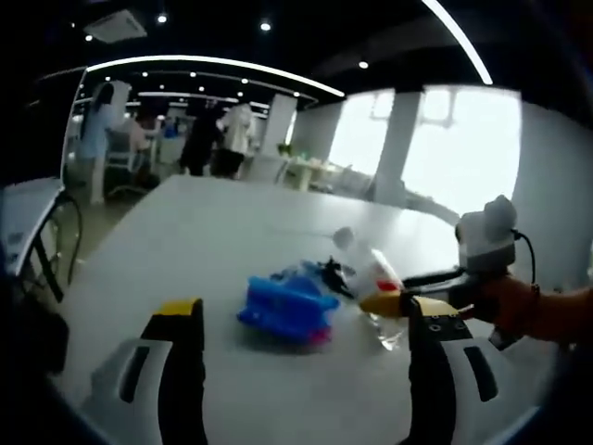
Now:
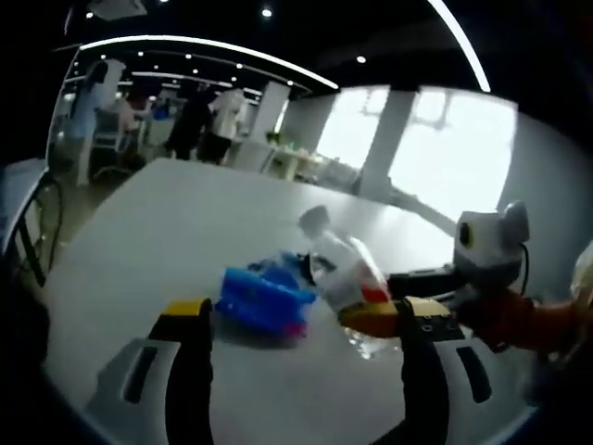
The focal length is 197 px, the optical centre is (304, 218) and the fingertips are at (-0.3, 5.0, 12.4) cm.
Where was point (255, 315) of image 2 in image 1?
[279, 323]
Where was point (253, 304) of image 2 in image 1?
[277, 313]
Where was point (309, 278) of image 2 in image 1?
[332, 286]
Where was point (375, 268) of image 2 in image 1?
[392, 272]
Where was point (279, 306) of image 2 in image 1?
[302, 313]
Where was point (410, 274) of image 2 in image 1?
[425, 276]
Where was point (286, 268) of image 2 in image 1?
[308, 276]
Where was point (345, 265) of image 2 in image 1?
[362, 270]
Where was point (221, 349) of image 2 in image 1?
[247, 356]
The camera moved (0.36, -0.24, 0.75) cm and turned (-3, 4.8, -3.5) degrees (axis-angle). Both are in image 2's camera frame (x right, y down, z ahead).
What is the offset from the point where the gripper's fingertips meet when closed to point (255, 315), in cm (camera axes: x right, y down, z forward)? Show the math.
Same point in image 1: (279, 323)
Lens distortion: too large to triangulate
Depth ≈ 22.0 cm
Right of the camera ≈ -6.2 cm
Down from the camera ≈ 12.2 cm
Offset = (right, down, depth) − fingertips = (-6.2, 12.2, 22.0) − (-0.3, 5.0, 12.4) = (-5.9, 7.2, 9.6) cm
Between the fingers? no
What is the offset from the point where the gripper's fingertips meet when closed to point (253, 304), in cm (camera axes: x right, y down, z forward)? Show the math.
Same point in image 1: (277, 313)
Lens distortion: small
Without the rotation = (277, 313) rotated by (3, -4.8, 3.5) degrees = (255, 300)
Disparity in y = 300 − 304 = -4 px, too small to triangulate
Depth ≈ 23.3 cm
Right of the camera ≈ -6.6 cm
Down from the camera ≈ 11.2 cm
Offset = (right, down, depth) − fingertips = (-6.6, 11.2, 23.3) − (-0.3, 5.0, 12.4) = (-6.3, 6.2, 10.9) cm
Between the fingers? no
